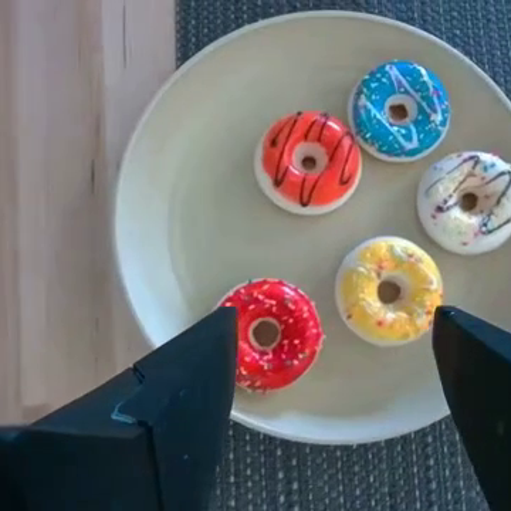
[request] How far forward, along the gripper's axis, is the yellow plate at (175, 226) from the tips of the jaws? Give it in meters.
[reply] 0.114
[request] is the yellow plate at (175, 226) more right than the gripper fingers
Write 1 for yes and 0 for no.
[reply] 0
